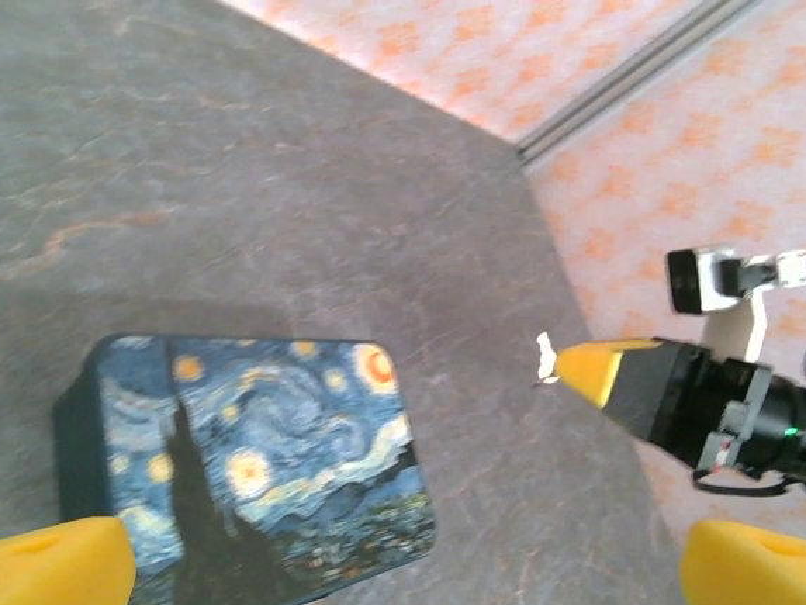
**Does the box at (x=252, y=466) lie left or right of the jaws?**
Left.

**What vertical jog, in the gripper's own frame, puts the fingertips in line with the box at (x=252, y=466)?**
Down: 91 millimetres.

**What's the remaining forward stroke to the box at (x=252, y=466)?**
About 133 millimetres.

